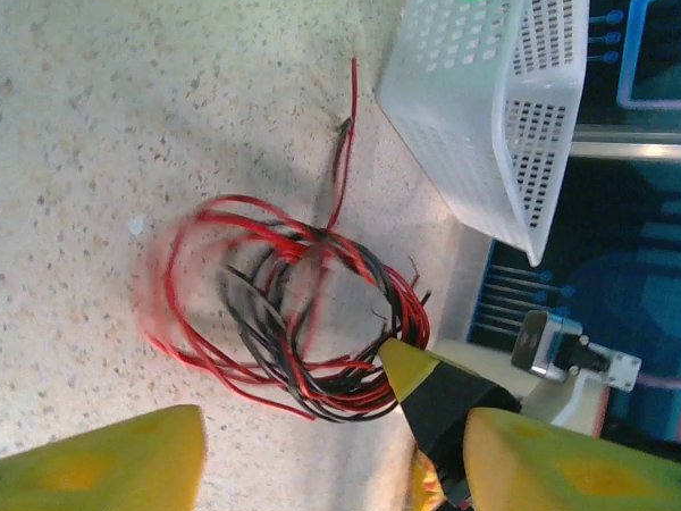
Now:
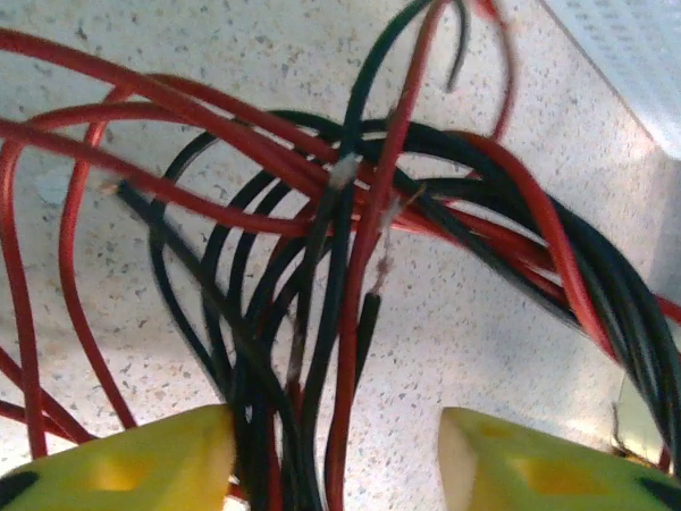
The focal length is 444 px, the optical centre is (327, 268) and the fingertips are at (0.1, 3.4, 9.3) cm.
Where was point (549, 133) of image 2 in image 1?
[391, 203]
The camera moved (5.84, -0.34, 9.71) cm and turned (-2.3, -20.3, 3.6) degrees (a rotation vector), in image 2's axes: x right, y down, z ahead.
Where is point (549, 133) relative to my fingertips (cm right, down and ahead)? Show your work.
Match in image 1: (391, 203)
Lens distortion: small
With the camera's turn undone = (391, 203) rotated by (2.3, 20.3, -3.6) degrees = (563, 165)
Shift in y = 165 - 133 = 32 px
Pixels from centre = 165 - 268 = -103 px
Depth = (focal length * move down - pixels from centre * move ahead) / shift = (444 * (-0.34) - (-103) * 9.71) / 32 = (-150.96 - (-1000.13)) / 32 = 849.17 / 32 = 26.5 cm
Right of the camera ≈ 13.4 cm
Down from the camera ≈ -8.2 cm
Offset = (right, down, depth) - fingertips = (13.4, -8.2, 26.5) - (0.1, 3.4, 9.3) = (13.3, -11.6, 17.2) cm
Between the fingers? no
